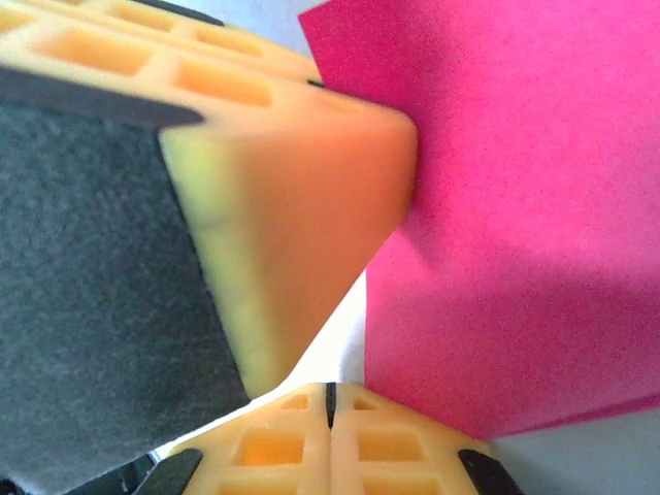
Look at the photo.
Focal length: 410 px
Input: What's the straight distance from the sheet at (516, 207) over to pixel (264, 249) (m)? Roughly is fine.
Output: 0.04 m.
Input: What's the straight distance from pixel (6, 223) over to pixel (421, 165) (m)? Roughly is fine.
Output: 0.05 m.
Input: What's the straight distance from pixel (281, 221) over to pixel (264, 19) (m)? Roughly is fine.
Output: 0.07 m.
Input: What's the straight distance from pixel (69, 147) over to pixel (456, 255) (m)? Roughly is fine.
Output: 0.05 m.
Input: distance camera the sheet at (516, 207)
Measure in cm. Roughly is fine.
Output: 5 cm.
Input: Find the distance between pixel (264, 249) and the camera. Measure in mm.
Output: 38 mm.
